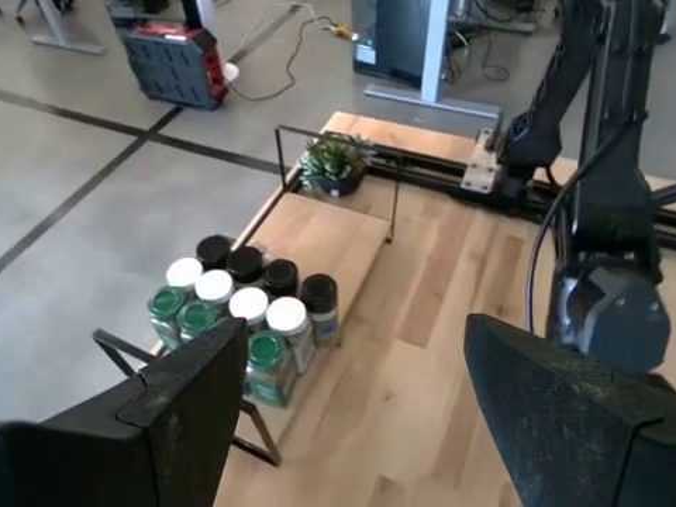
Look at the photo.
Input: camera to the spot at (252, 202) distance pls
(Unit: feet) A rough figure will do. Tell me briefly.
Output: 7 feet from the camera.
Input: Tell me: the spot at (433, 283) or the spot at (4, 362), which is nearer the camera? Tell me briefly.
Output: The spot at (433, 283), by the look of it.
Input: Is distance camera to the spot at (183, 134) smaller than 15 feet? (yes/no)
Output: Yes
Input: Not the pixel distance, the real one: how far is the spot at (433, 283) from the spot at (102, 110)? (Unit: feet) A rough figure will do. Tell me briefly.
Output: About 8 feet apart.
Input: Which lies at the greater depth: the spot at (102, 110) or the spot at (492, 333)? Tell me briefly.
Output: The farther one is the spot at (102, 110).
Input: How far away from the viewer does the spot at (355, 68) sit? (Unit: feet) A rough figure will do. Tell me briefly.
Output: Roughly 9 feet.
Input: In the actual world, the spot at (4, 362) is how far from the spot at (355, 68)? (Unit: feet) A rough figure will do. Tell me briefly.
Output: Around 8 feet, point to point.
Input: Can you measure the spot at (252, 202) to the spot at (492, 333)? (Unit: feet) A rough figure will do. Tell me briefly.
Output: 7 feet or so.
